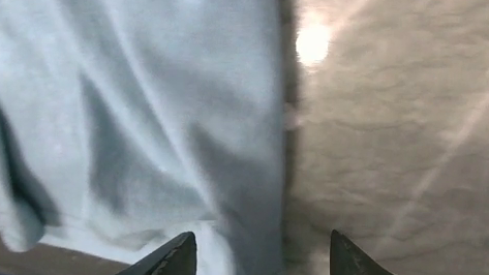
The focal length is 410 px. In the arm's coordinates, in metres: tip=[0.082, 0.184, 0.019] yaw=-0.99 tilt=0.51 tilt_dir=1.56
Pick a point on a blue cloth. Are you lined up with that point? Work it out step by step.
Blue cloth: at (110, 77)
Going straight down, the gripper lands at: (261, 243)
Gap right in the picture ≈ -0.064 m
Gap up in the picture ≈ 0.052 m
Picture right, in the arm's axes = (cos(yaw), sin(yaw)) = (cos(-0.99), sin(-0.99)) = (0.549, -0.836)
Picture up, in the arm's axes = (-sin(yaw), cos(yaw)) = (0.836, 0.549)
Move = gap right × picture right + gap up × picture up = -0.064 × (0.549, -0.836) + 0.052 × (0.836, 0.549) = (0.008, 0.082) m
Target = tip + move = (0.082, 0.184) + (0.008, 0.082) = (0.090, 0.266) m
Length of the move = √(0.008² + 0.082²) = 0.082 m
Lined up (within 0.02 m)? 0.082 ≥ 0.02, so no
